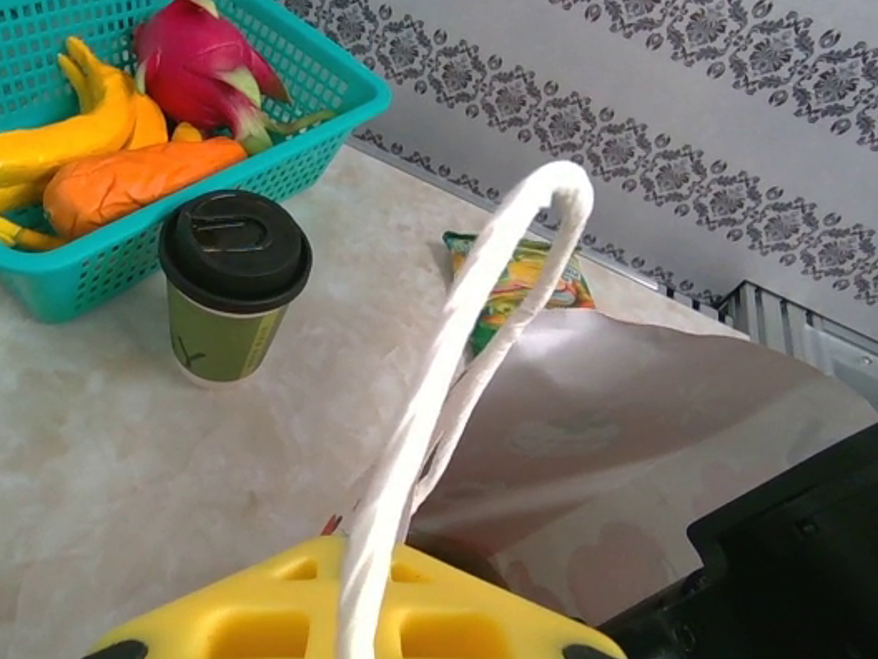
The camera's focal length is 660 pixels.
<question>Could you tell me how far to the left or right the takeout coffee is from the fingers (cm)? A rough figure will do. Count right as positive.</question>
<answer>-7</answer>
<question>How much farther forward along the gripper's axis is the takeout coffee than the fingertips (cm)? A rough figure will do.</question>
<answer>26</answer>
